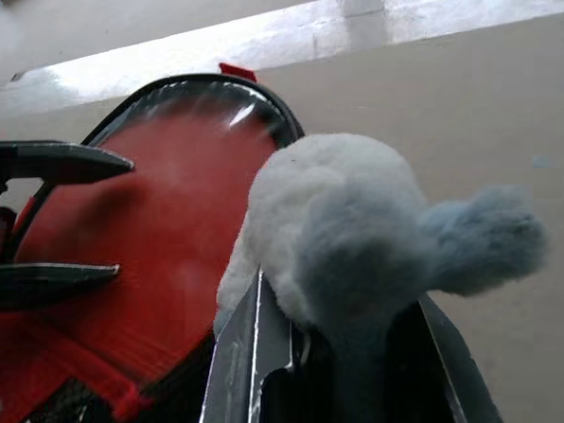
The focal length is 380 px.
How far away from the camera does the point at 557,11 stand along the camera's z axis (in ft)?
0.559

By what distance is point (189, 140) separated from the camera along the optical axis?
19.9 cm

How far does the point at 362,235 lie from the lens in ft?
0.183

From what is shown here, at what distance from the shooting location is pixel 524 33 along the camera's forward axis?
17.0 centimetres

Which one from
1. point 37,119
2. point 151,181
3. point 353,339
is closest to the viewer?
point 353,339

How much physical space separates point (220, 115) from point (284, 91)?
37 millimetres

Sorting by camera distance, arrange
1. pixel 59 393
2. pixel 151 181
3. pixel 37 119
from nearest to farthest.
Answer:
pixel 59 393, pixel 151 181, pixel 37 119

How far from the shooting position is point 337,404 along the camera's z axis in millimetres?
63

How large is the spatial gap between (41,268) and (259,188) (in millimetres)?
125

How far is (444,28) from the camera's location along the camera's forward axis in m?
0.189

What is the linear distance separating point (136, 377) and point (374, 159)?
11.3cm

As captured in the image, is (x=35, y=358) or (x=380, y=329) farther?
(x=35, y=358)

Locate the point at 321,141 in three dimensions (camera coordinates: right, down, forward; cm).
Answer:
(0.9, -1.6, 8.6)

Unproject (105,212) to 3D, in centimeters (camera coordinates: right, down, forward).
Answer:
(-9.1, 0.1, 19.3)

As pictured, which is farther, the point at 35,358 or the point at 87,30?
the point at 87,30

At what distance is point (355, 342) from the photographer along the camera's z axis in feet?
0.202

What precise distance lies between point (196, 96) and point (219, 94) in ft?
0.052

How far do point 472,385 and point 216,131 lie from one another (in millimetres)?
167

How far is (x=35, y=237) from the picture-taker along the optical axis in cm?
20.1

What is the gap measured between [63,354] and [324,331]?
0.441 feet

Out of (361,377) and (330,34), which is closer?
(361,377)

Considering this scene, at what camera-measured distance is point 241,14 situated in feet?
0.846

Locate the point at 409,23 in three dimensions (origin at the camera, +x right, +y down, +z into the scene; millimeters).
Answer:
(69, -102, 199)
